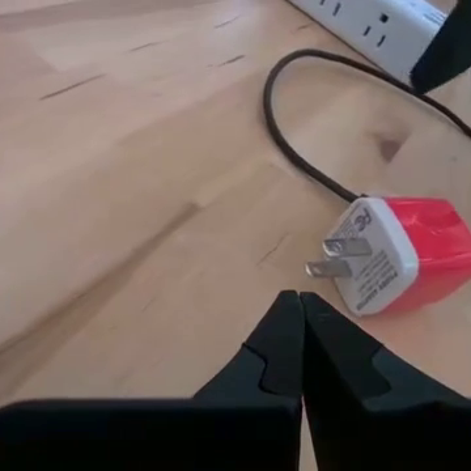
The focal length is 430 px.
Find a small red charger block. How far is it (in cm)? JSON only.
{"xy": [423, 259], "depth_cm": 12.8}
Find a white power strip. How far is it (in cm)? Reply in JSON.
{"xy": [389, 28], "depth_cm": 28.6}
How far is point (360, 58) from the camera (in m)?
0.30
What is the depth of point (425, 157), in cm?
23.8
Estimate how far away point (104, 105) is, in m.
0.17
